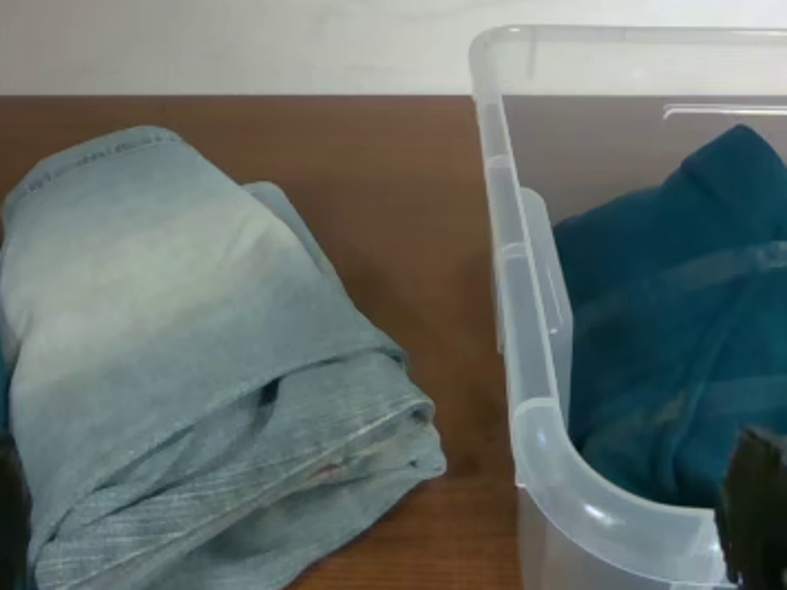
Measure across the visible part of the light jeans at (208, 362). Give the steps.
Actual span ≈ 15.0 cm
Edge pixels: (11, 391), (385, 337)
Span in pixels = √((385 − 11)² + (391 − 337)²) = 378 px
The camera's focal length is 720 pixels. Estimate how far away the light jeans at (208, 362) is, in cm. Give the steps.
Distance from the camera = focal length × actual span / span in pixels = 720 × 15.0 / 378 = 28.6 cm
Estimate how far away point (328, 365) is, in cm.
27.2
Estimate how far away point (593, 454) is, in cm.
24.3
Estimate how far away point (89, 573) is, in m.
0.22
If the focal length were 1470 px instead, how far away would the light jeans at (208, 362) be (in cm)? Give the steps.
Distance from the camera = focal length × actual span / span in pixels = 1470 × 15.0 / 378 = 58.3 cm
